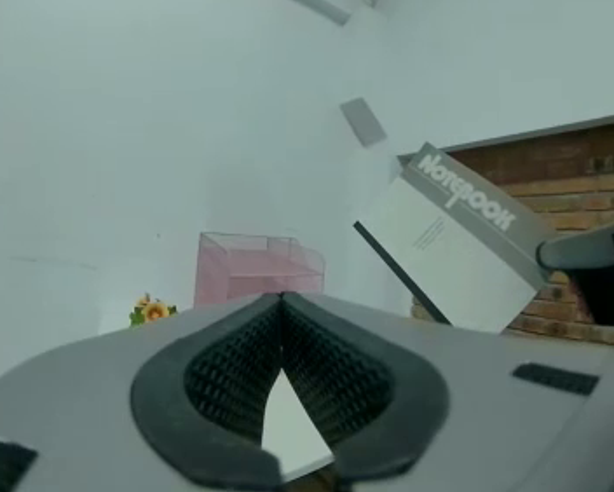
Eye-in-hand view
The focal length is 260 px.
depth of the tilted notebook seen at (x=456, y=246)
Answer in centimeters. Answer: 26.5 cm
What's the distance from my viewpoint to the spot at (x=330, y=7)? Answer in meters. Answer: 0.889 m
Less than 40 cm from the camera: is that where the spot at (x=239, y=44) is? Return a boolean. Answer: False
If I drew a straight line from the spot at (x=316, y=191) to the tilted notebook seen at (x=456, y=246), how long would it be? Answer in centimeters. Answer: 78.6 cm
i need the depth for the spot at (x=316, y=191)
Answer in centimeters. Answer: 101.1 cm
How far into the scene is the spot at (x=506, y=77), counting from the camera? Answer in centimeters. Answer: 65.2 cm
